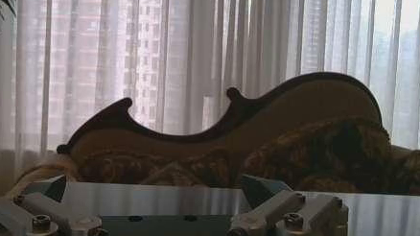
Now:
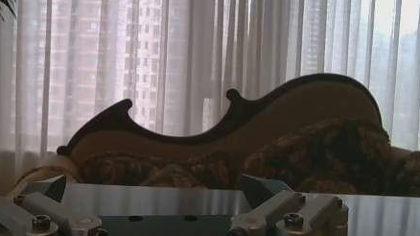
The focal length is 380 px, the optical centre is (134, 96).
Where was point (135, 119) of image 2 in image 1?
[135, 117]
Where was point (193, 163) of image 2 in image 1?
[193, 162]
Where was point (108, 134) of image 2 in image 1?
[108, 133]
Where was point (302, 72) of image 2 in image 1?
[302, 71]
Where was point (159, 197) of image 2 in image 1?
[159, 196]
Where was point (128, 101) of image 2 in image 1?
[128, 99]
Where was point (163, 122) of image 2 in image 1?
[163, 120]
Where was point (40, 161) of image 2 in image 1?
[40, 160]
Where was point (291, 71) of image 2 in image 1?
[291, 70]
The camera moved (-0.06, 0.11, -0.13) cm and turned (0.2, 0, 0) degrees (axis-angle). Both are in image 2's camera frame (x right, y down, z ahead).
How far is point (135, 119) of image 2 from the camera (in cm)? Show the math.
In image 1: (135, 117)
Lens distortion: small
Without the rotation = (135, 117) rotated by (-0.2, 0, 0) degrees = (135, 118)
Parallax in y = 118 - 119 = -1 px, too small to triangulate
Estimated depth ~ 251.5 cm
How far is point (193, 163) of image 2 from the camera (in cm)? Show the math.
In image 1: (193, 162)
Lens distortion: small
Without the rotation = (193, 162) rotated by (-0.2, 0, 0) degrees = (193, 163)
Parallax in x = 193 - 193 = 0 px, too small to triangulate
Estimated depth ~ 174.1 cm
